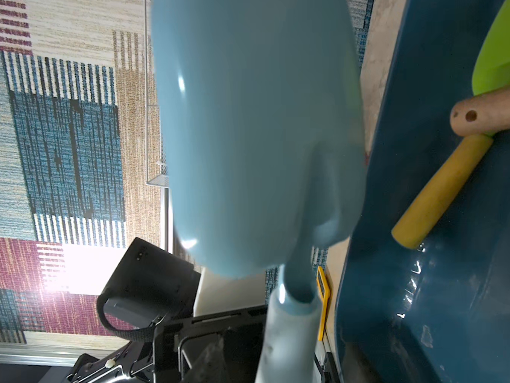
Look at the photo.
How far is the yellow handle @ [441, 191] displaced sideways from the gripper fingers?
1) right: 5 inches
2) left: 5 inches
1
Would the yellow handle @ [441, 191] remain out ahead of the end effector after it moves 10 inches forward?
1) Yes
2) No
2
